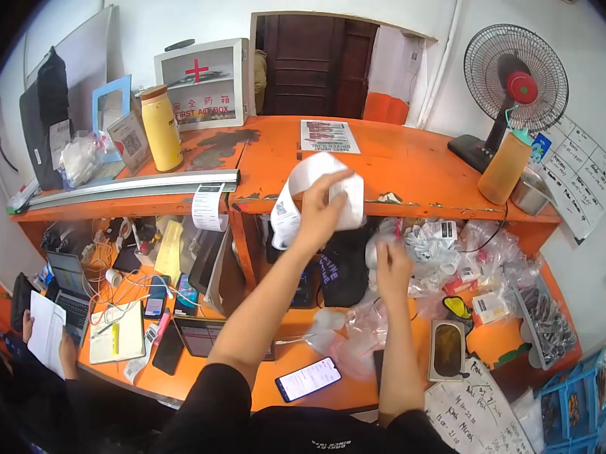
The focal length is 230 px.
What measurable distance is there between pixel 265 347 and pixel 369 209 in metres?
0.311

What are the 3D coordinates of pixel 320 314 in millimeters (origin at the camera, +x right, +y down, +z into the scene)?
(48, 245, 621)

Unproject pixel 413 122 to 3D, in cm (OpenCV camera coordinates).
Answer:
(42.2, -41.5, 77.4)

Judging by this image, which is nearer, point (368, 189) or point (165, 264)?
point (368, 189)

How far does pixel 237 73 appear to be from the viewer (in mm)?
526

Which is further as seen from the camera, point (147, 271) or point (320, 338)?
point (147, 271)

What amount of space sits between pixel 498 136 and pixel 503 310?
24.63 inches

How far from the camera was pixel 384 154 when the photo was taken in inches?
22.19

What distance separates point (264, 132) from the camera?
0.610 metres

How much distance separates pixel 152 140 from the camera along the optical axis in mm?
414

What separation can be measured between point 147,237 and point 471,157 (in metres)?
1.164

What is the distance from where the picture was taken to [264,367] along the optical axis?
0.560m

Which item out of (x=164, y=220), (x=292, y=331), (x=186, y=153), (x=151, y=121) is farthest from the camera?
(x=164, y=220)

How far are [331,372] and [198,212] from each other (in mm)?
518

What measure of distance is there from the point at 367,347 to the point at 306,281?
27.4 cm

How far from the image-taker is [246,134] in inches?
23.79

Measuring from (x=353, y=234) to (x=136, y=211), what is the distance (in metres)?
0.547

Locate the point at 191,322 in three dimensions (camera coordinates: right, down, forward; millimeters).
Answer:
(-281, 233, 496)

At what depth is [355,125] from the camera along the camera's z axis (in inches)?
27.07

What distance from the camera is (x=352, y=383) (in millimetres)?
513

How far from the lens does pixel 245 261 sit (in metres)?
0.606

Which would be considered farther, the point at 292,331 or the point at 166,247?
the point at 166,247

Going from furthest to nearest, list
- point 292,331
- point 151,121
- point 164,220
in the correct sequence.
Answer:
point 164,220
point 292,331
point 151,121
